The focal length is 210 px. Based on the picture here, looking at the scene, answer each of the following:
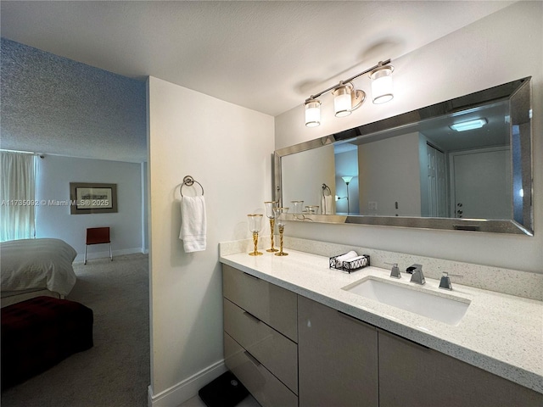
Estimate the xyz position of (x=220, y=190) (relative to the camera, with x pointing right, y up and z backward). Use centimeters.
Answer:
(-41, 11, -165)

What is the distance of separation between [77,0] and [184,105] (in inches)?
26.7

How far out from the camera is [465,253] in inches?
40.4

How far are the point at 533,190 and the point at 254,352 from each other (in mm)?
1645

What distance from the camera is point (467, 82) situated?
1005 millimetres

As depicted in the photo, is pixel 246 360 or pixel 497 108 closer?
pixel 497 108

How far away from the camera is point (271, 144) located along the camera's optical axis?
2012 millimetres

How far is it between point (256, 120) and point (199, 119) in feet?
1.80

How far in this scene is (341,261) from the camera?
1266 millimetres

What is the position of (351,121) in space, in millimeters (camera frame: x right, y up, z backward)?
(559, 571, -1442)

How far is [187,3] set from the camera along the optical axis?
2.83 ft

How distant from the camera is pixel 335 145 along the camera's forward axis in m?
1.53

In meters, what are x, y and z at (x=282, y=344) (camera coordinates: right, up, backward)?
(0.06, -0.78, -1.15)

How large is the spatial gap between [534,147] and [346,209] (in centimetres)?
87

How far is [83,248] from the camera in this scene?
11.3ft

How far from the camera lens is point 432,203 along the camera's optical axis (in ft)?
3.64

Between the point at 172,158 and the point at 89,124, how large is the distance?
1.89m

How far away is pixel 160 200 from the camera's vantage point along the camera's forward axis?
137 centimetres

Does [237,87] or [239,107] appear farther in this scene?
[239,107]

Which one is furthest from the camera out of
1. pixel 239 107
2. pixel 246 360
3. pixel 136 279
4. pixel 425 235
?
pixel 136 279

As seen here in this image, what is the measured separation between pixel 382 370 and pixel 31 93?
2936 millimetres

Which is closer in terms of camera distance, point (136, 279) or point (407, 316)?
point (407, 316)

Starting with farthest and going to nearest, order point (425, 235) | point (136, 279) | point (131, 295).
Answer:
1. point (136, 279)
2. point (131, 295)
3. point (425, 235)
